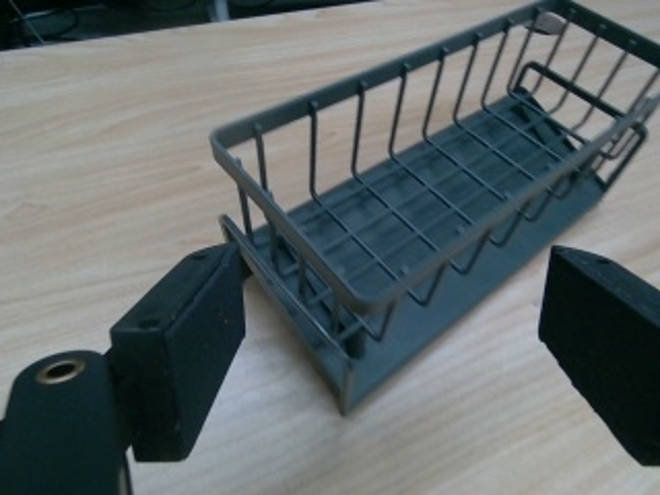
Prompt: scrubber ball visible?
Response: no

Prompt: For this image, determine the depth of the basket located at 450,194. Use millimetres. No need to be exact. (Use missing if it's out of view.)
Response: The depth is 270 mm.

